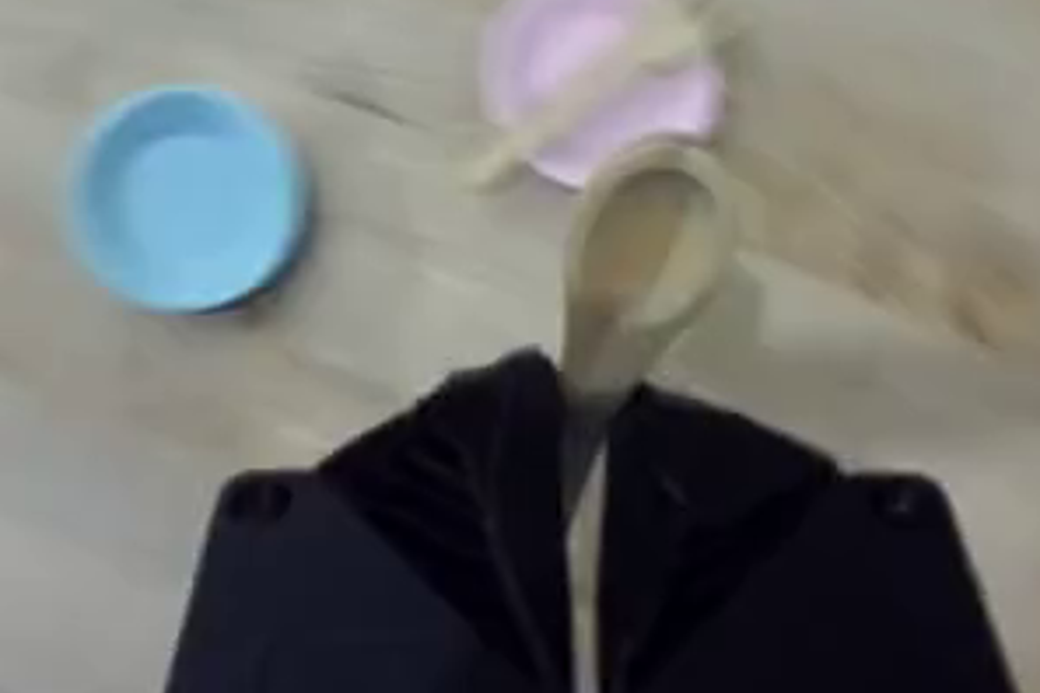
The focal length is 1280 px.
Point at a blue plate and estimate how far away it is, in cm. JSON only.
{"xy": [187, 211], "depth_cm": 44.5}
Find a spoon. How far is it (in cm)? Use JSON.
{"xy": [653, 225], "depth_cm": 20.0}
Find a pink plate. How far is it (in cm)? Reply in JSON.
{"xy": [569, 15], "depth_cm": 44.8}
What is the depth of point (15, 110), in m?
0.45
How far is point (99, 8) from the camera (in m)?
0.45
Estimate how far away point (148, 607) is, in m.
0.44
